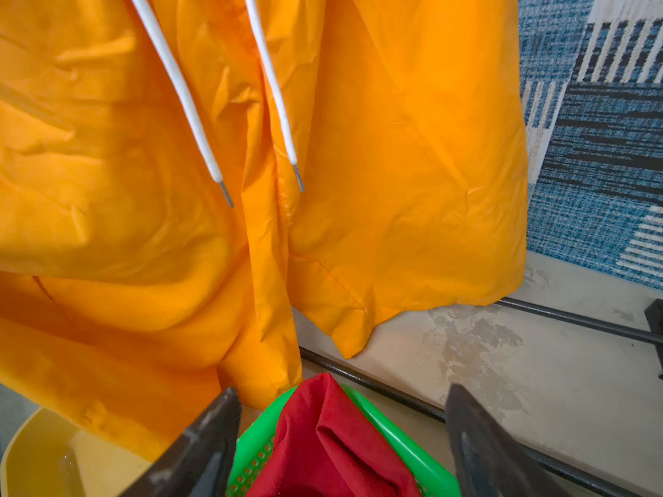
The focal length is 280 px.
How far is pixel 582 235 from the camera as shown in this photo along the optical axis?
446 mm

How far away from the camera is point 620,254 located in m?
0.42

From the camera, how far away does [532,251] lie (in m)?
0.49

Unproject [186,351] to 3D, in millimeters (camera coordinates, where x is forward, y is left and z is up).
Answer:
(286, 144, -96)

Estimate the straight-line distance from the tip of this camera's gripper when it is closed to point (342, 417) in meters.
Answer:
0.17

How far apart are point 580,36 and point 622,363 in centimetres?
38.5

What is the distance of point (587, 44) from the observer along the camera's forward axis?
13.19 inches

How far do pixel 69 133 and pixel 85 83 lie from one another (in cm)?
2.6

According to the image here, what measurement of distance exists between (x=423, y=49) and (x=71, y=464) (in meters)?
0.56

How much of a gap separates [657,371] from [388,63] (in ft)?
1.48

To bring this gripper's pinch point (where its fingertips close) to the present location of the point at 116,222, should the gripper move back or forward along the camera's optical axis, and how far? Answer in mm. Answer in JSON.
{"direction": "forward", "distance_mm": 84}

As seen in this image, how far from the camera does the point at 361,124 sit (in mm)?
246

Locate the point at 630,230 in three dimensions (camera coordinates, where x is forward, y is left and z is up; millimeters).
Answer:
(401, -452, 26)

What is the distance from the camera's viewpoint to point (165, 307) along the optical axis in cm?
24.5

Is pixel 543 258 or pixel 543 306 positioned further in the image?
pixel 543 258

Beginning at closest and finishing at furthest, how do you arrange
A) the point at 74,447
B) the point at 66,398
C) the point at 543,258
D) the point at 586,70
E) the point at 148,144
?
1. the point at 148,144
2. the point at 66,398
3. the point at 586,70
4. the point at 74,447
5. the point at 543,258

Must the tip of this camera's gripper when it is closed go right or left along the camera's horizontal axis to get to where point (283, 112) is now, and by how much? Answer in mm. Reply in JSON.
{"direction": "left", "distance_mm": 36}

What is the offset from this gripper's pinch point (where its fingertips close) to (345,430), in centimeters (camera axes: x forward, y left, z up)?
(13.8, -0.8, -9.2)

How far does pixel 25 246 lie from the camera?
167mm

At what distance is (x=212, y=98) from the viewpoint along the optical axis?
0.583ft

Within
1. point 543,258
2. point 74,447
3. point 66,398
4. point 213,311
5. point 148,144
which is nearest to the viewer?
point 148,144

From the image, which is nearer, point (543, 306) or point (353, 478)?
point (353, 478)

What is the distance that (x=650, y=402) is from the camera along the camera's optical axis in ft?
0.98

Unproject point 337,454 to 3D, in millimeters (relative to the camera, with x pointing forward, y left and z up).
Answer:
(229, -6, -156)

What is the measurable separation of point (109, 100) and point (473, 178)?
245mm

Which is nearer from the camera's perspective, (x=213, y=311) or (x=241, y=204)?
(x=241, y=204)

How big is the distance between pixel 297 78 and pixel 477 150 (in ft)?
0.45
